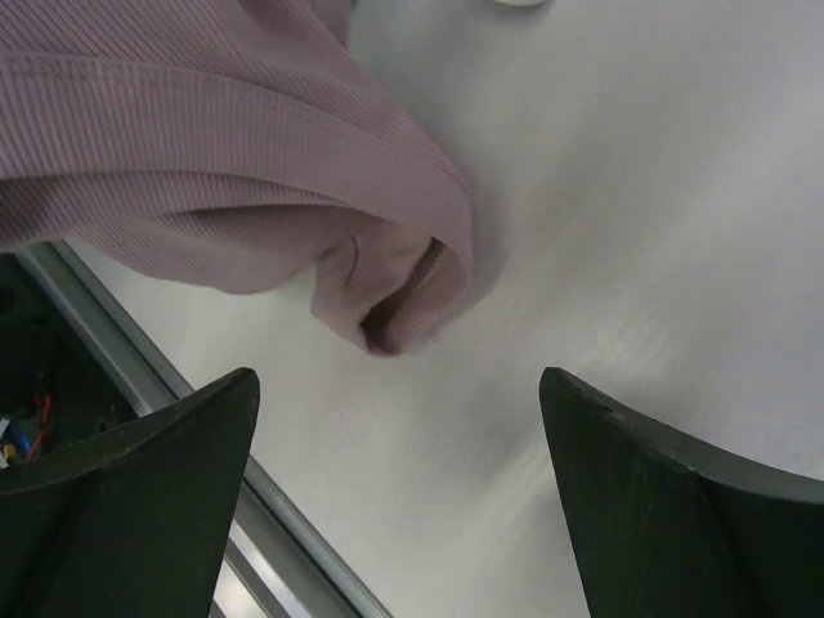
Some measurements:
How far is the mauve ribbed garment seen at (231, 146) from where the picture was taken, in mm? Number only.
125

